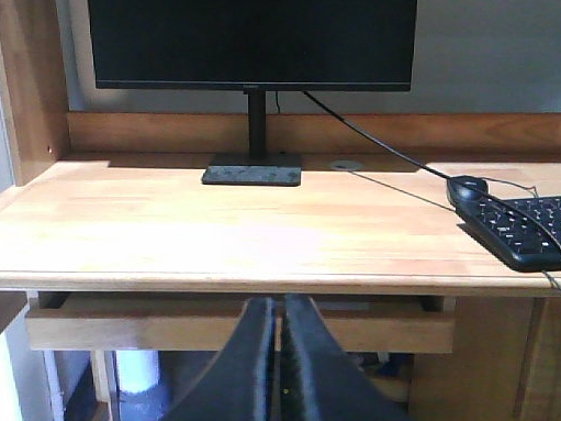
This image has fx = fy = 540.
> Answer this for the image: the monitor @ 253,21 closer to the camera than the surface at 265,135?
Yep.
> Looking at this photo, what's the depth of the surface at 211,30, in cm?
89.8
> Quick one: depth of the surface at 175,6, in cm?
88.4
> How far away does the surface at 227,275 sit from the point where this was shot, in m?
0.646
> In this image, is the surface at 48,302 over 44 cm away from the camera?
Yep.
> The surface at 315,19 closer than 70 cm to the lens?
Nope.
